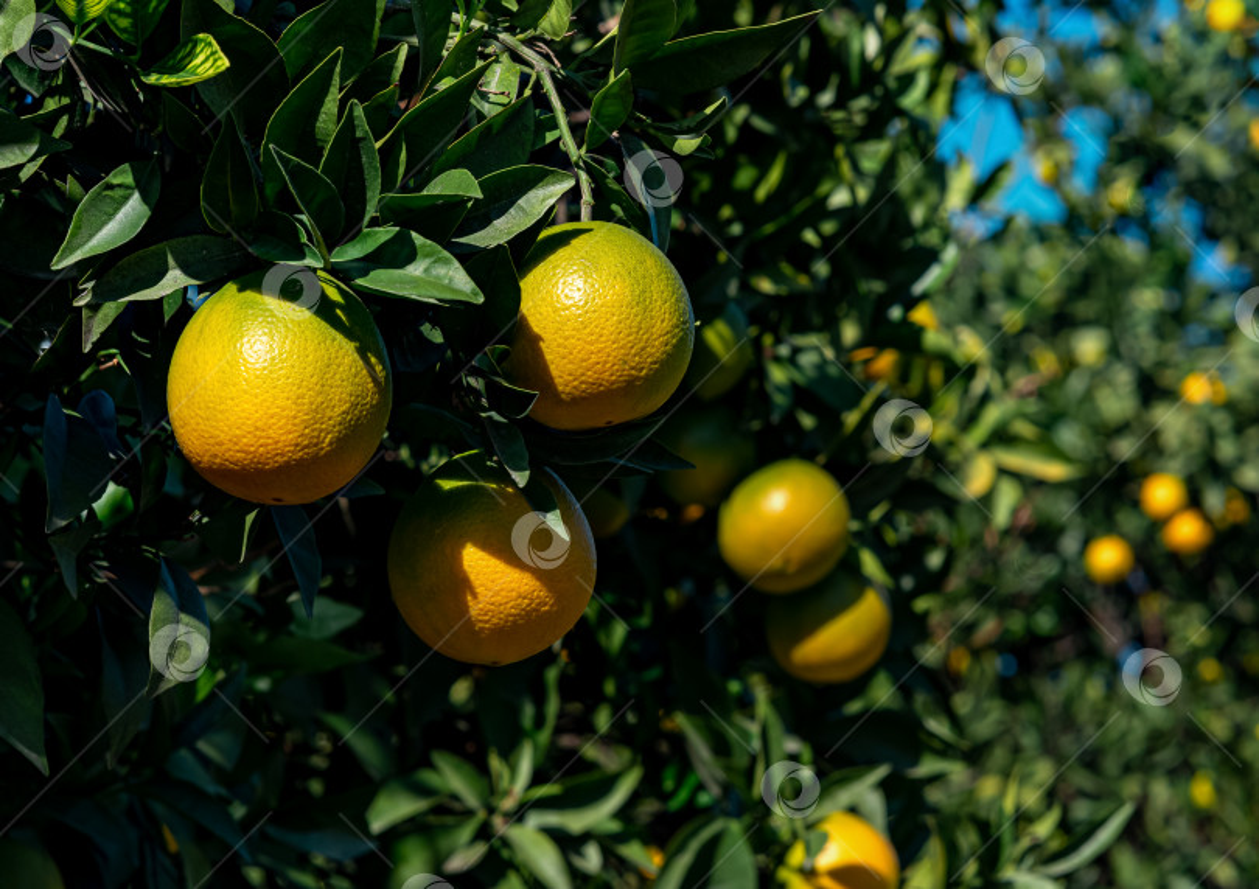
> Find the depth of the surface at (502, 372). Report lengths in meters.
0.625 meters or so.
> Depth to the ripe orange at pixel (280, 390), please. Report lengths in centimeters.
Close to 58.3 centimeters.
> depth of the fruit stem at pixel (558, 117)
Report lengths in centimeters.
It's roughly 62.8 centimeters from the lens.
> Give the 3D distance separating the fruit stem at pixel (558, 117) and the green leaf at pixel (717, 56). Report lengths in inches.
I'd say 2.5 inches.
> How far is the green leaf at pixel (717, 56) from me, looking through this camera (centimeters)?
That's 64.9 centimeters.
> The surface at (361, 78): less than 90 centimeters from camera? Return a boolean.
True
